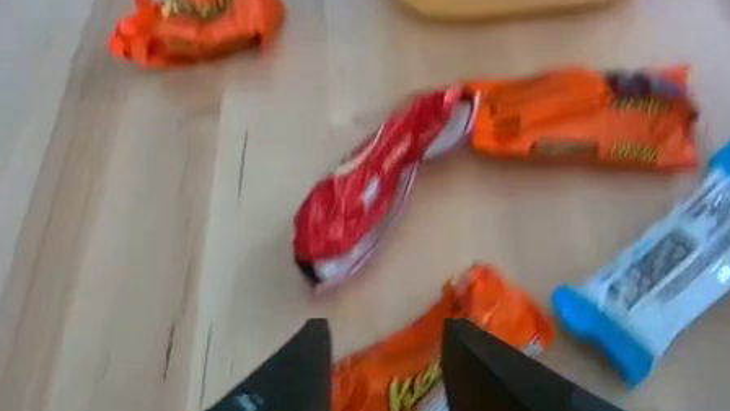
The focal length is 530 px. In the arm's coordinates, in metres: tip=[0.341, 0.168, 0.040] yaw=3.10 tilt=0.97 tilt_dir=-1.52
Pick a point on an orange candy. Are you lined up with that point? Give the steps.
Orange candy: at (400, 393)
Going straight down, the gripper lands at: (407, 397)
Offset right in the image ~ -0.002 m
Offset up in the image ~ 0.001 m
Image right, in the arm's axes = (cos(yaw), sin(yaw)) = (cos(3.10), sin(3.10)) = (-0.999, 0.042)
Image up, in the arm's axes = (-sin(yaw), cos(yaw)) = (-0.042, -0.999)
Move = offset right * image right + offset up * image up = -0.002 * (-0.999, 0.042) + 0.001 * (-0.042, -0.999) = (0.002, -0.001) m
Target = tip + move = (0.341, 0.168) + (0.002, -0.001) = (0.343, 0.167) m
Length of the move = sqrt(0.002**2 + (-0.001)**2) = 0.002 m
Lined up (within 0.02 m)? 0.002 < 0.02, so yes
